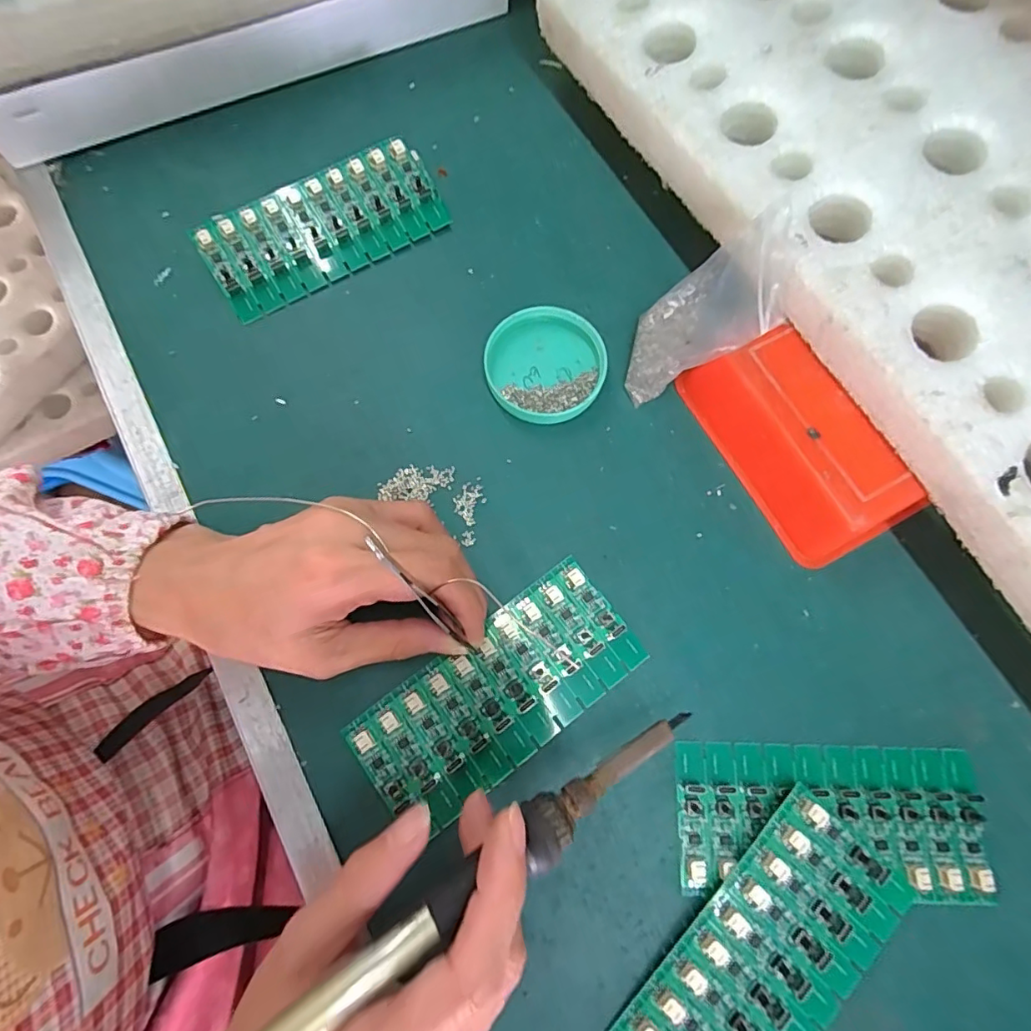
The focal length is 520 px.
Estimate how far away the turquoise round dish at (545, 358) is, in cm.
29.6
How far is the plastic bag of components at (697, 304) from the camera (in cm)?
26.1
